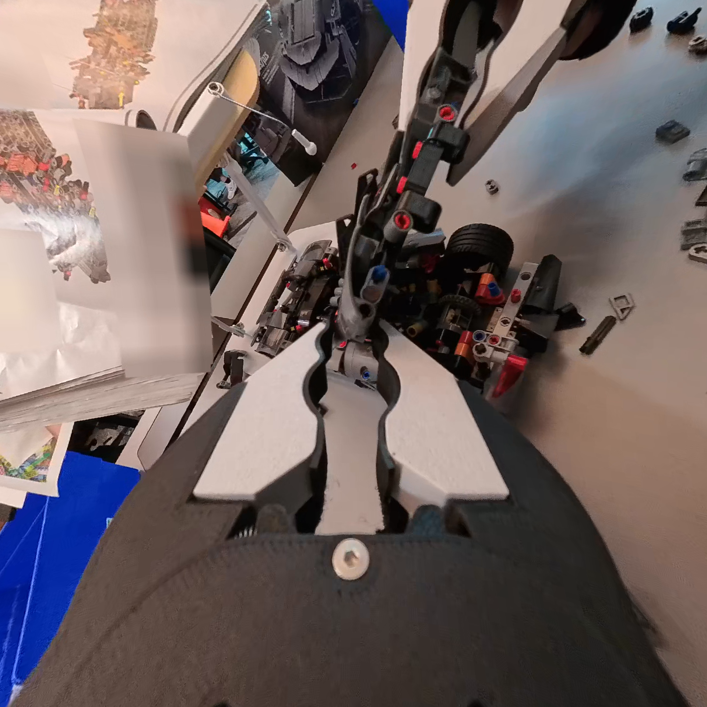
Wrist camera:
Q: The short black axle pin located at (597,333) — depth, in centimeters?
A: 15.9 centimeters
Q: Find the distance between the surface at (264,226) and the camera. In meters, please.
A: 0.560 meters
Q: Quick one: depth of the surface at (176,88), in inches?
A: 9.9 inches
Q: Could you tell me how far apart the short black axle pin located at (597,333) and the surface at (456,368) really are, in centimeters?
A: 7.5 centimeters
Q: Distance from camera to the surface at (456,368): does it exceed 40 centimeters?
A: no
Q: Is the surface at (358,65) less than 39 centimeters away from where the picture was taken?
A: no
